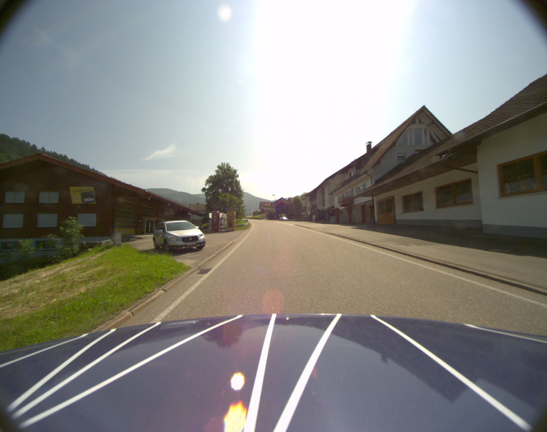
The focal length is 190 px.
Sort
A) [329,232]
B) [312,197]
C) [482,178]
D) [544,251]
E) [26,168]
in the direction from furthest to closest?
[312,197] > [26,168] > [329,232] > [482,178] > [544,251]

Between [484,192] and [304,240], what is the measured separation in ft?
29.6

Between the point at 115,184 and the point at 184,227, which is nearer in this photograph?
the point at 184,227

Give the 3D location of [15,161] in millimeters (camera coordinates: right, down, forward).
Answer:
(-27127, -5906, 20121)

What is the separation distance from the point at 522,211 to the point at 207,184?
211ft

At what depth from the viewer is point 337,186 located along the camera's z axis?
3393 centimetres

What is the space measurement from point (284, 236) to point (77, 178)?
81.4 feet

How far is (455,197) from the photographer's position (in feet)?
38.8

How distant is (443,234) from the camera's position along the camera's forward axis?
1048 cm

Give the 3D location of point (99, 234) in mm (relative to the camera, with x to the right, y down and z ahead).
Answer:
(-19966, 1909, 21886)

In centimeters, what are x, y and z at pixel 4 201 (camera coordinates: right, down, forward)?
(-2918, -179, 2075)

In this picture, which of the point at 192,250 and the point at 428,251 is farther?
the point at 192,250

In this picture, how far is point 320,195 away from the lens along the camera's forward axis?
4760cm

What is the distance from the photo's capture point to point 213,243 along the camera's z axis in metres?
13.4

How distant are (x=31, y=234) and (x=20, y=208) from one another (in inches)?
120

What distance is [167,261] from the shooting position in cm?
683

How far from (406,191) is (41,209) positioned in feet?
122

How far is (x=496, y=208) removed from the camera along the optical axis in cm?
848

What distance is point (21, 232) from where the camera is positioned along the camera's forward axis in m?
20.8

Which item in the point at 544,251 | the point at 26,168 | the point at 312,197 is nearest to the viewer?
the point at 544,251

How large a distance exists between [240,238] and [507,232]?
1455cm

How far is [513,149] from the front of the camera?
7858 mm

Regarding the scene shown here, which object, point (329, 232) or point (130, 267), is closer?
point (130, 267)
